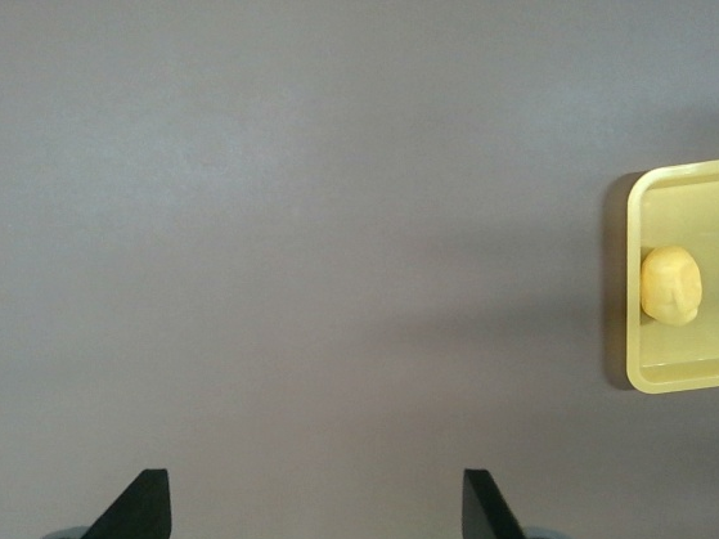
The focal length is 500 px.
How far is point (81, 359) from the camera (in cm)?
60.4
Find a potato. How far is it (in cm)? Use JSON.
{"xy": [670, 284], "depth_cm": 53.7}
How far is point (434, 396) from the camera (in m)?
0.611
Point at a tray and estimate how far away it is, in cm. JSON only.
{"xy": [692, 374], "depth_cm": 59.4}
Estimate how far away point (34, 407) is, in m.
0.618
